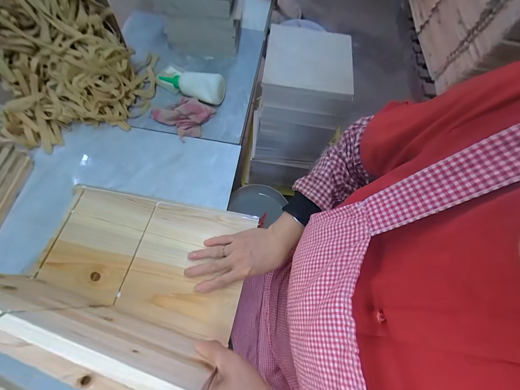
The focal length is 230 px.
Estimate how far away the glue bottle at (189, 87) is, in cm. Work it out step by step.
Opposite edges: (157, 80), (225, 85)
Real size ≈ 16.2 cm
Size in the image = √((225 - 157)² + (85 - 80)²) = 68 px
Distance from the camera = focal length × real size / size in the image = 230 × 16.2 / 68 = 54.8 cm
